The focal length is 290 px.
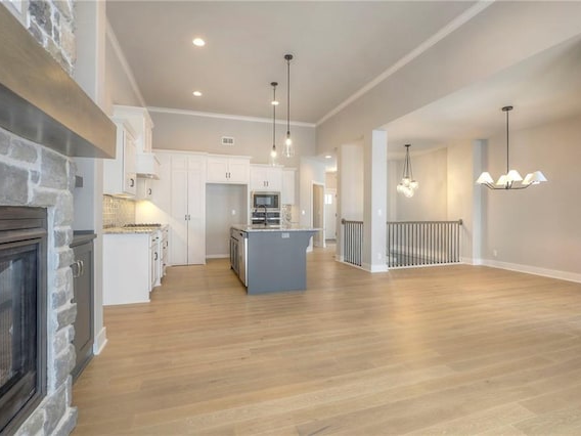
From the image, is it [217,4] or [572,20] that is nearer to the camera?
[572,20]

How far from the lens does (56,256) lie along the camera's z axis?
1429 millimetres

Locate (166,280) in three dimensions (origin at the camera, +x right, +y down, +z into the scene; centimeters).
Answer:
(-218, 110, 506)

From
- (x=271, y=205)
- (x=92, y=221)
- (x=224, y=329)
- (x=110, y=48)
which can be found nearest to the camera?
(x=92, y=221)

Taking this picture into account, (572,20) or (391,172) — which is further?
(391,172)

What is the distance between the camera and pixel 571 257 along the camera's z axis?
5.16 meters

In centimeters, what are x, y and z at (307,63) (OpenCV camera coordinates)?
(29, -264, 495)

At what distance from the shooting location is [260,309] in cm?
360

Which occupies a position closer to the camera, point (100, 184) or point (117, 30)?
point (100, 184)

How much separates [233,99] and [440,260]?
251 inches

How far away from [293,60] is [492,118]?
373 centimetres

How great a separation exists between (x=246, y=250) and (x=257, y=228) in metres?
0.45

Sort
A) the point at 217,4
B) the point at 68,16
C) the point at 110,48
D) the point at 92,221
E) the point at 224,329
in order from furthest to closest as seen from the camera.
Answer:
the point at 110,48, the point at 217,4, the point at 224,329, the point at 92,221, the point at 68,16

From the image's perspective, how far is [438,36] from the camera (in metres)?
4.13

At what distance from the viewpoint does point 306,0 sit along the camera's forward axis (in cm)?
347

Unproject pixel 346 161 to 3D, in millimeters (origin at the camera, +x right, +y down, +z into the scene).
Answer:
(1429, -1458, 7410)

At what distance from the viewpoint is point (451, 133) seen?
6.24 meters

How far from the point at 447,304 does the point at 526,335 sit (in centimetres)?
99

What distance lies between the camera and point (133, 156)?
4675mm

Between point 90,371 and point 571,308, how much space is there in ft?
17.2

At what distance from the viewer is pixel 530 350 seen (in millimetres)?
2528

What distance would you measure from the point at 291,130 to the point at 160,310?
615cm

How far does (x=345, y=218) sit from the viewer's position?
24.5ft
